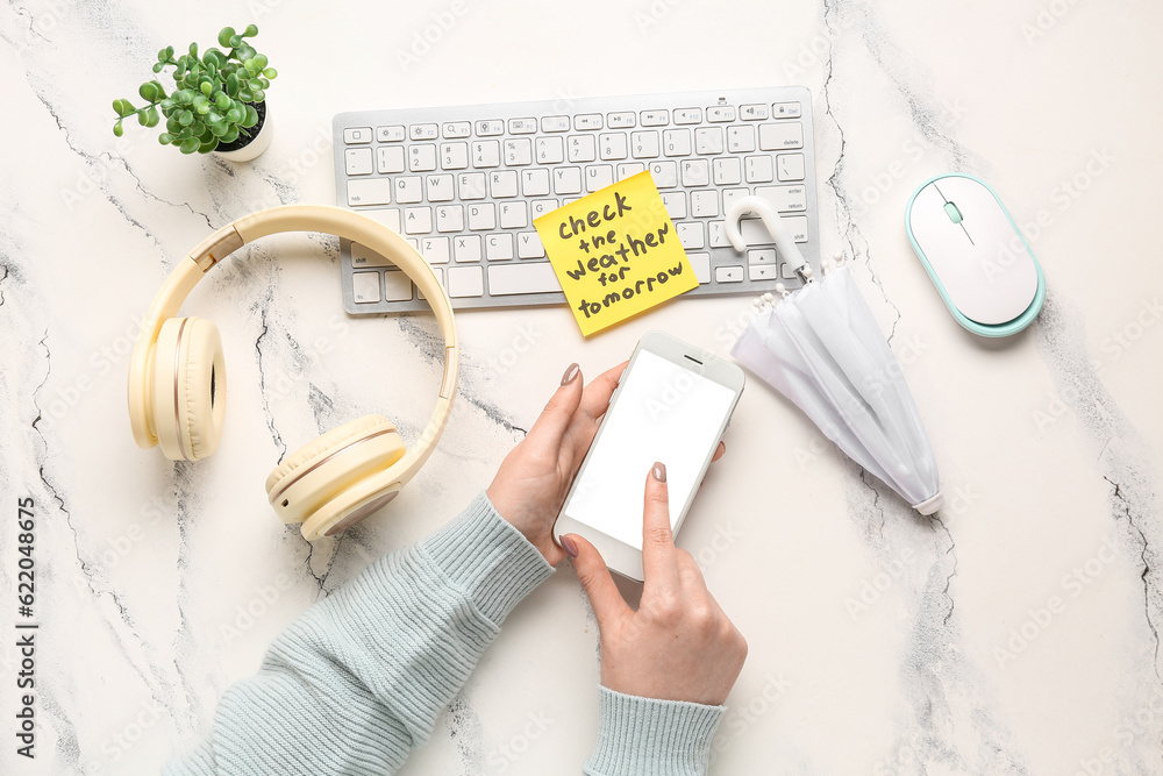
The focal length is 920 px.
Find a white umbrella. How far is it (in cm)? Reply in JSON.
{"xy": [836, 367], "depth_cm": 55.1}
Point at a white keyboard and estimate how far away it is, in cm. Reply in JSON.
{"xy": [556, 166], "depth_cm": 56.5}
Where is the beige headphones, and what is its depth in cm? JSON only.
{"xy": [201, 382], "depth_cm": 50.9}
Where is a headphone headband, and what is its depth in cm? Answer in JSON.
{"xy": [278, 226], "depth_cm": 53.6}
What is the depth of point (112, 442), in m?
0.58
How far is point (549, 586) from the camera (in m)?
0.56
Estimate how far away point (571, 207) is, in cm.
56.2
